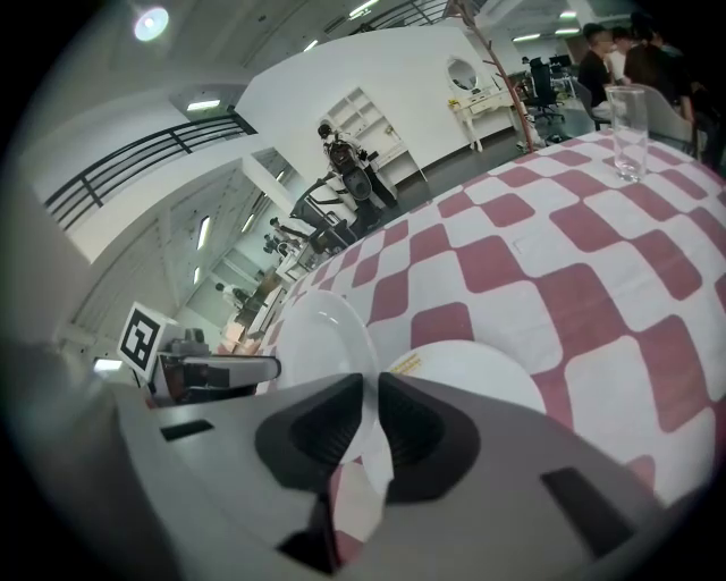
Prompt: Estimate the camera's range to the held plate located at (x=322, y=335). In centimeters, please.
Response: 14.8cm

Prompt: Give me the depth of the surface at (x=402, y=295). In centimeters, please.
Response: 24.6cm

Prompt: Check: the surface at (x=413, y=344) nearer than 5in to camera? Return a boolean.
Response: false

